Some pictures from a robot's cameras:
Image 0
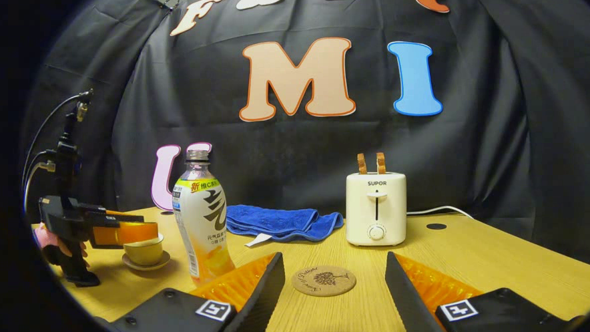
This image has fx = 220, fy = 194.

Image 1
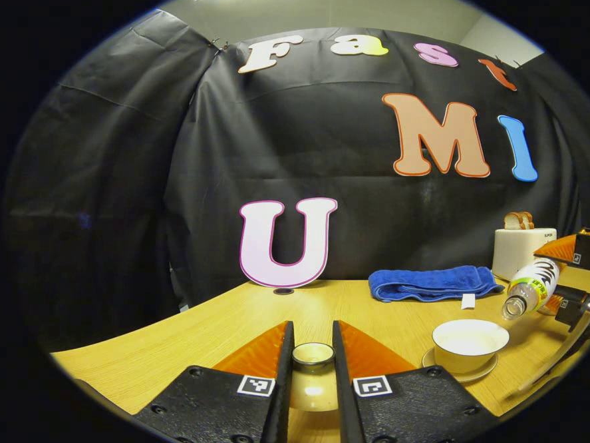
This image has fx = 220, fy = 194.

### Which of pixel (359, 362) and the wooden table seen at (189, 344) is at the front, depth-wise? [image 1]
Pixel (359, 362)

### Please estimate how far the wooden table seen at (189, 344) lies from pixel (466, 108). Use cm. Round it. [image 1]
Approx. 114cm

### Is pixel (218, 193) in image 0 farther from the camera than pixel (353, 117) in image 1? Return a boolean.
False

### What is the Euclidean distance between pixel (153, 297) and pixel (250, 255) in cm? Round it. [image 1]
Approx. 47cm

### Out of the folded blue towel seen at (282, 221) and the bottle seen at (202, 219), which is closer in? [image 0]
The bottle

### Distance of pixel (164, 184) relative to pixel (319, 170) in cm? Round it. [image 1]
Approx. 63cm

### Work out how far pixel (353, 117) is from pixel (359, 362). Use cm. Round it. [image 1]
Approx. 77cm

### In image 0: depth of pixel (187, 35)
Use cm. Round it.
Approx. 86cm

